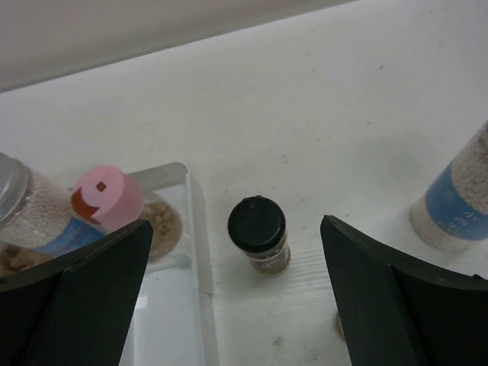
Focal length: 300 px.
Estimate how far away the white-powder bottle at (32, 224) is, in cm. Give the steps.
True size ≈ 5.4 cm
Opposite edges: (20, 246), (56, 185)
Size in pixels = sqrt((56 - 20)^2 + (246 - 185)^2) = 71 px
Depth = focal length * true size / size in pixels = 300 * 5.4 / 71 = 22.8 cm
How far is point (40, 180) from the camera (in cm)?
23.0
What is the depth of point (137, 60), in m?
0.470
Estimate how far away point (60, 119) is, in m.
0.442
